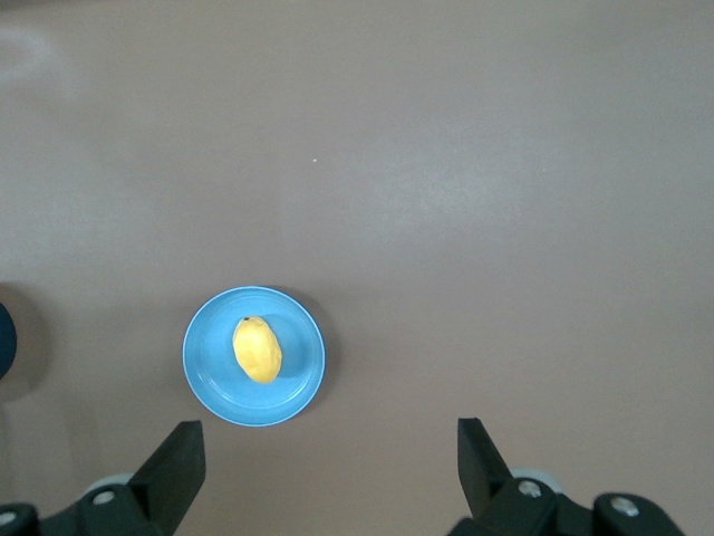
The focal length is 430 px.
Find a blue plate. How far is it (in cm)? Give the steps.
Pixel: (247, 402)
Opposite edges: (183, 356), (324, 356)
Size in the image = 324 − 183 = 141 px
Physical size ≈ 19.4 cm
Distance = focal length × physical size ÷ size in the image = 430 × 19.4 ÷ 141 = 59.2 cm
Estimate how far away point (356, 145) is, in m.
0.587
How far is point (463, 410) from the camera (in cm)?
61.2
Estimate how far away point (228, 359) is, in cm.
60.6
